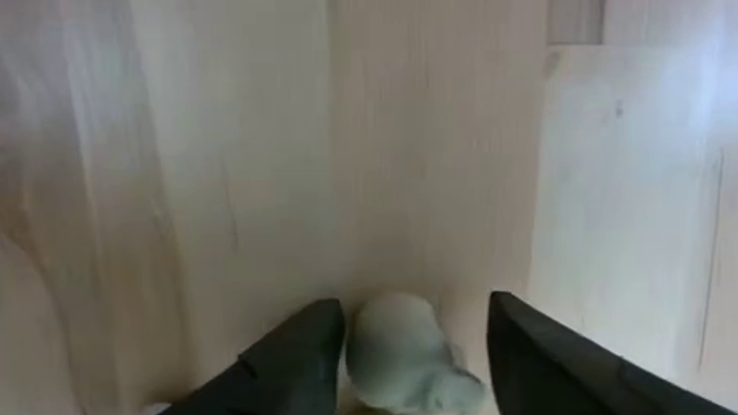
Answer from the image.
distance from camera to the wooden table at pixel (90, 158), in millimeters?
88mm.
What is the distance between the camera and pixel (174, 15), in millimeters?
86mm.
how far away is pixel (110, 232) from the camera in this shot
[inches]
3.6in.
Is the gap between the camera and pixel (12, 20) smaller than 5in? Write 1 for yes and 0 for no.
1
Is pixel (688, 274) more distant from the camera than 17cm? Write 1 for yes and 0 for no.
0
